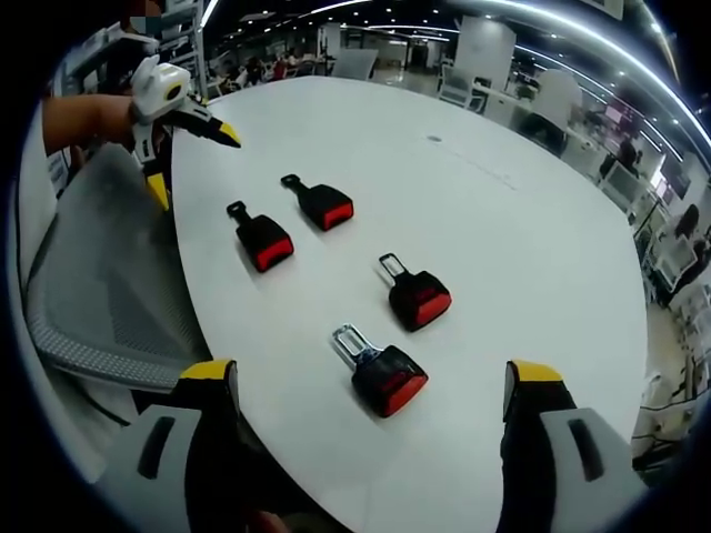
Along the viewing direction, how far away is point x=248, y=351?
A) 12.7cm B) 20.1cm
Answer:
B)
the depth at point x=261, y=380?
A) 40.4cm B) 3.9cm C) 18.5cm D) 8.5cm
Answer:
C)
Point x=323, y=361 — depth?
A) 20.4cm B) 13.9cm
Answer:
A)
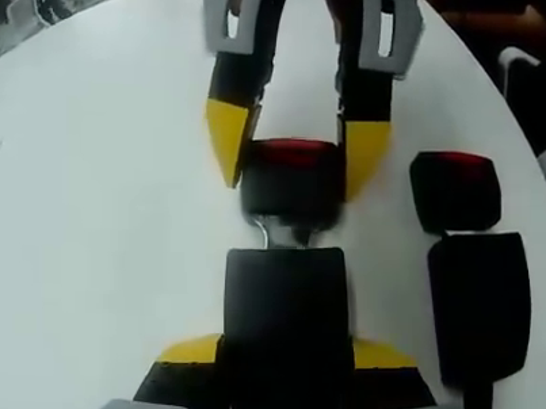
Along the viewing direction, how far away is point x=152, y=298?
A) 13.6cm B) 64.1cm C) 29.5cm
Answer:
A)
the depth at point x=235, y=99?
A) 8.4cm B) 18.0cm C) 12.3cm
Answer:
C)
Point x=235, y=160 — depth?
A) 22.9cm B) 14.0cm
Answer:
B)
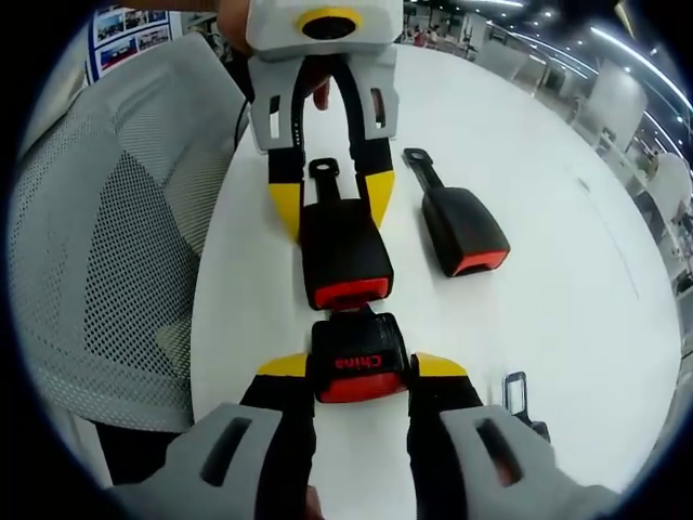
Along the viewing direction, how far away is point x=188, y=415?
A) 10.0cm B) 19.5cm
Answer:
A)
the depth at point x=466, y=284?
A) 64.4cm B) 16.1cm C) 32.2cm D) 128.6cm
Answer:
B)
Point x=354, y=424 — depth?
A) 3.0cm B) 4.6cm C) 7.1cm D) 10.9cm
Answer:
D)
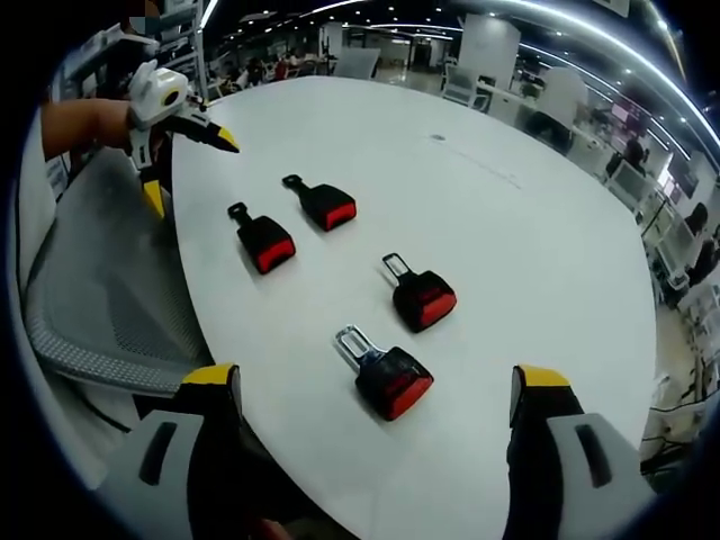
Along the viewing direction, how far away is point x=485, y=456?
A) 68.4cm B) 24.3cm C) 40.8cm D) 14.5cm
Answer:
D)
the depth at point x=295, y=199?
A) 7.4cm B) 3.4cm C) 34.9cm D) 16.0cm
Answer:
C)
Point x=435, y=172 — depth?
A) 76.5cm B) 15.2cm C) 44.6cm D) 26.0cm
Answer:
C)
